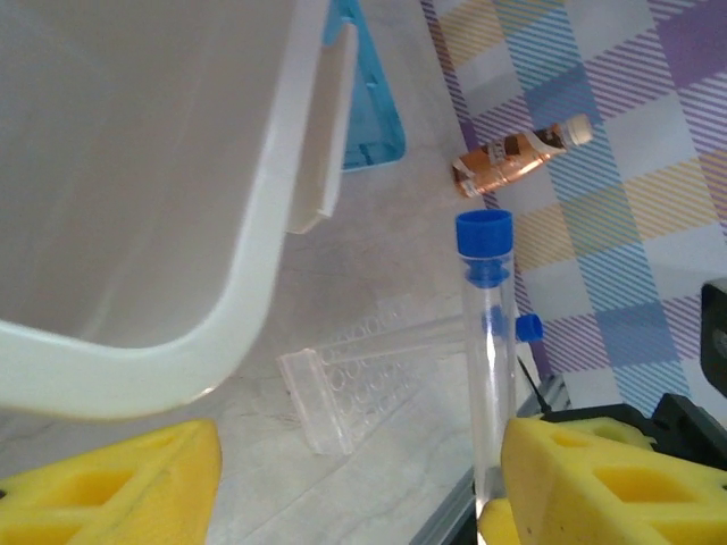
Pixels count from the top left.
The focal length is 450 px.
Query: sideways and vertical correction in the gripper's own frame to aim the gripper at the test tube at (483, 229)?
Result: right by 3.3 centimetres, up by 3.0 centimetres
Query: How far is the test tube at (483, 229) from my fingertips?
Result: 6.3 centimetres
